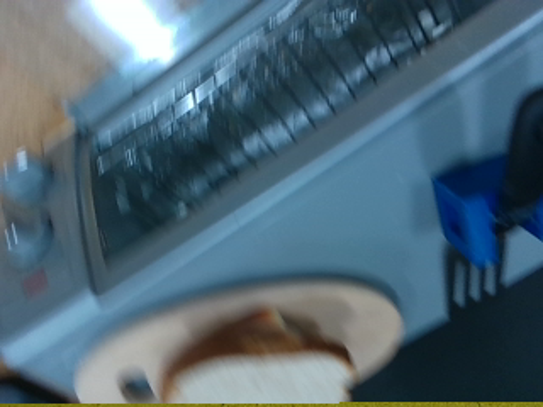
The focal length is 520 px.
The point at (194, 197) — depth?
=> 0.481 m.
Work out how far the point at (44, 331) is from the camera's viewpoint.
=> 0.298 m.
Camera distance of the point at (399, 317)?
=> 0.341 m.
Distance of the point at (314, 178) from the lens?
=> 0.276 m.
